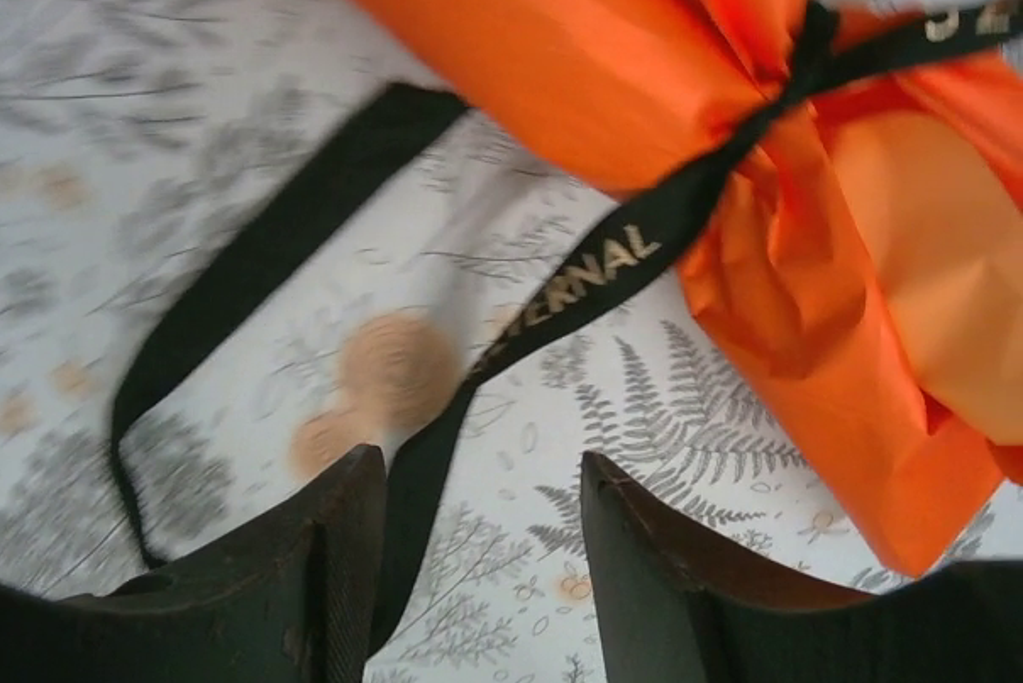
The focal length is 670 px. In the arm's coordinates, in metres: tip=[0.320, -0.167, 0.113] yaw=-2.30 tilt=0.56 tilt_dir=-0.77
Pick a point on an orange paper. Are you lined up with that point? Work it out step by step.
Orange paper: at (851, 275)
Spot straight below the gripper: (477, 363)
Gap right in the image ≈ 0.103 m
Gap up in the image ≈ 0.035 m
Image right, in the arm's axes = (cos(yaw), sin(yaw)) = (cos(-2.30), sin(-2.30)) = (-0.666, -0.746)
Image up, in the arm's axes = (-sin(yaw), cos(yaw)) = (0.746, -0.666)
Move = gap right · image right + gap up · image up = 0.103 · (-0.666, -0.746) + 0.035 · (0.746, -0.666) = (-0.042, -0.100) m
Goal = tip + move = (0.320, -0.167) + (-0.042, -0.100) = (0.278, -0.267) m
Length of the move = √((-0.042)² + (-0.100)²) = 0.108 m
Lined up (within 0.02 m)? 0.108 ≥ 0.02, so no
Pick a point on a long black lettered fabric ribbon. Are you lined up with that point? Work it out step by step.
Long black lettered fabric ribbon: at (644, 234)
Spot straight below the gripper: (477, 363)
Gap right in the image ≈ 0.047 m
Gap up in the image ≈ 0.046 m
Image right, in the arm's axes = (cos(yaw), sin(yaw)) = (cos(-2.30), sin(-2.30)) = (-0.666, -0.746)
Image up, in the arm's axes = (-sin(yaw), cos(yaw)) = (0.746, -0.666)
Move = gap right · image right + gap up · image up = 0.047 · (-0.666, -0.746) + 0.046 · (0.746, -0.666) = (0.003, -0.066) m
Goal = tip + move = (0.320, -0.167) + (0.003, -0.066) = (0.323, -0.233) m
Length of the move = √(0.003² + (-0.066)²) = 0.066 m
Lined up (within 0.02 m)? 0.066 ≥ 0.02, so no
